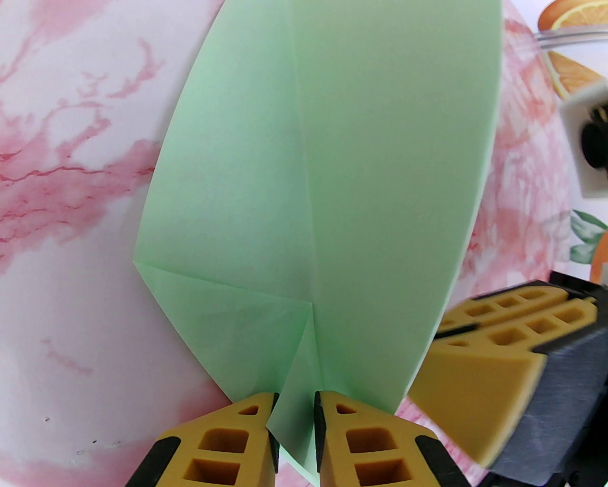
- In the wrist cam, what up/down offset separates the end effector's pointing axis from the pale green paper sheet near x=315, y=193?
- 0.053m up
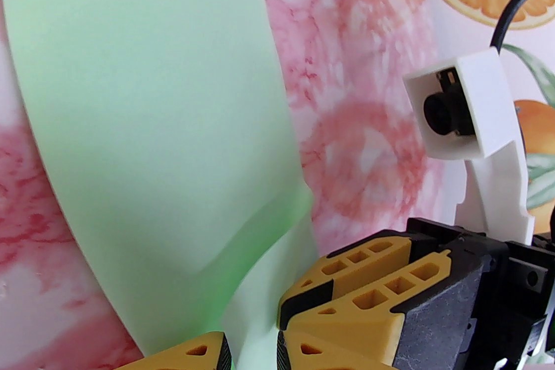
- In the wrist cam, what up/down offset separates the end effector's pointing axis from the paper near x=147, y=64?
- 0.072m up
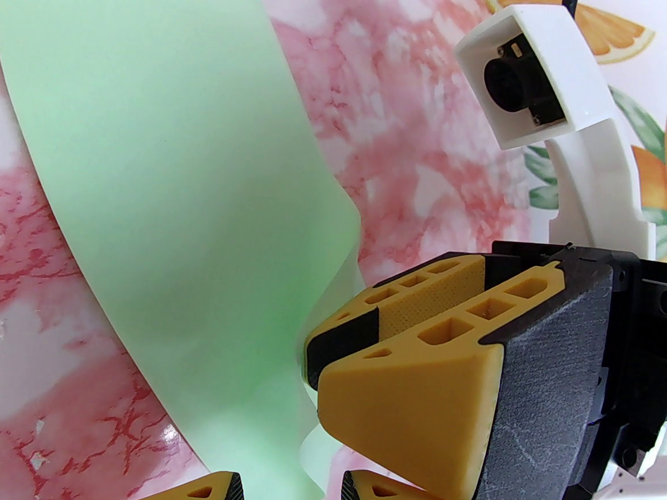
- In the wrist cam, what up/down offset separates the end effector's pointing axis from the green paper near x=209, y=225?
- 0.051m up
